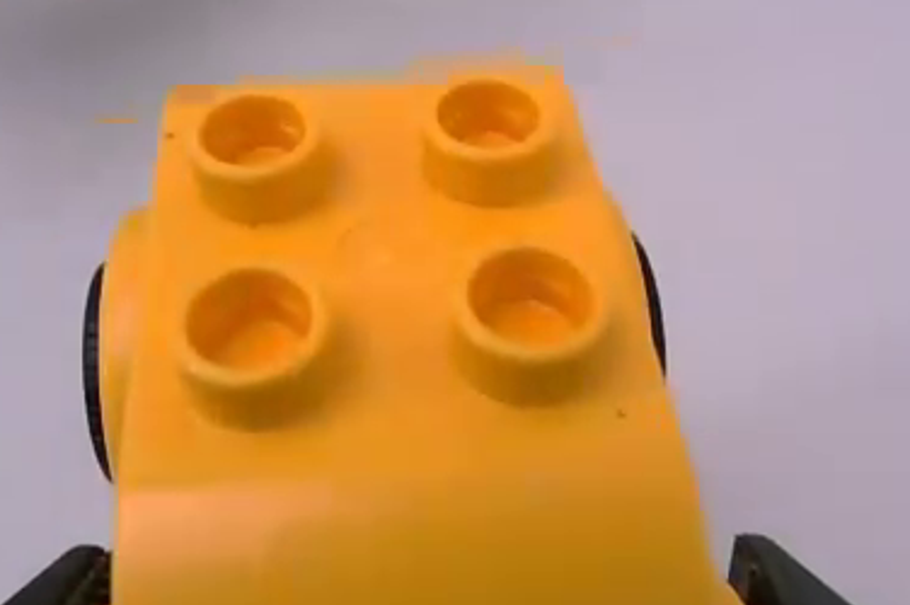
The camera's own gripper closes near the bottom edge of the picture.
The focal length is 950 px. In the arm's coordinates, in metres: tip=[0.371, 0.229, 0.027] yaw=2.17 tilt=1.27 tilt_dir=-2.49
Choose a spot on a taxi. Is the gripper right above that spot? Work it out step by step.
Taxi: at (410, 458)
Going straight down, the gripper lands at: (419, 598)
Error right in the image ≈ 0.006 m
Error up in the image ≈ -0.009 m, ignoring height (the point only appears above the landing spot because of the viewpoint)
Image right, in the arm's axes = (cos(yaw), sin(yaw)) = (cos(2.17), sin(2.17)) = (-0.564, 0.826)
Image up, in the arm's axes = (-sin(yaw), cos(yaw)) = (-0.826, -0.564)
Move = error right · image right + error up · image up = 0.006 · (-0.564, 0.826) + (-0.009) · (-0.826, -0.564) = (0.004, 0.010) m
Target = tip + move = (0.371, 0.229) + (0.004, 0.010) = (0.375, 0.239) m
Distance to move = √(0.004² + 0.010²) = 0.011 m
Lined up (within 0.02 m)? 0.011 < 0.02, so yes
